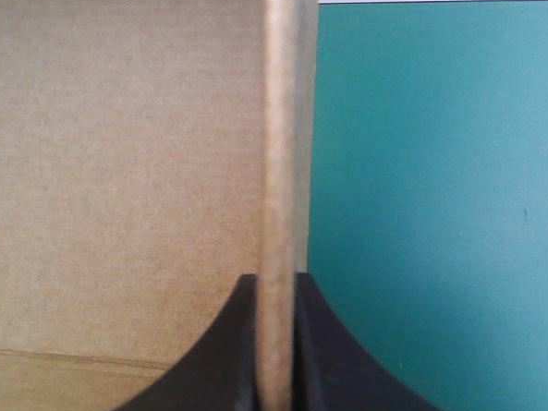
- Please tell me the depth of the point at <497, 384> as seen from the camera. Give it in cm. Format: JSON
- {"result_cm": 33.7}
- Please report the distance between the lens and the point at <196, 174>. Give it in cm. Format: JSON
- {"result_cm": 18.4}
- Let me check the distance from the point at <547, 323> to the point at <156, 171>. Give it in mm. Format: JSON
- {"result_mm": 303}
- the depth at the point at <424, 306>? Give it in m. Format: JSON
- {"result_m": 0.378}
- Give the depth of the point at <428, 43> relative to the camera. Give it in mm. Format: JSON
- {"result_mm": 465}
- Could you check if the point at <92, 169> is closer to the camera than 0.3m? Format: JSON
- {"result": true}
